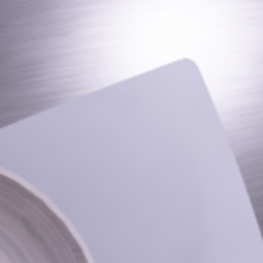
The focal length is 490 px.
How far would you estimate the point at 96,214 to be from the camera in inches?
12.05

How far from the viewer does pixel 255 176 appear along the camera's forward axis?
33.4 cm

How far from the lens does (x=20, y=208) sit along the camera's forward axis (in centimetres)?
26.1

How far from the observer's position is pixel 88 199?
0.306 meters

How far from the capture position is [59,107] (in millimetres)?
307

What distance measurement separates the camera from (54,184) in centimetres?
30.2
